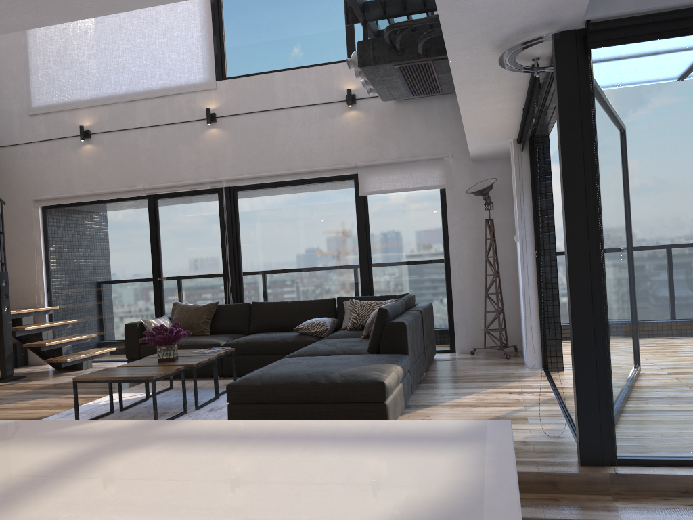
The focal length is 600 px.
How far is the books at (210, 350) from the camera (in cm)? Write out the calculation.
Opposite edges: (193, 353), (231, 347)
Physical span: about 33.4 cm
Apparent span = sqrt((231 - 193)^2 + (353 - 347)^2) = 38 px
Distance from the camera = focal length * physical span / apparent span = 600 * 33.4 / 38 = 527.4 cm
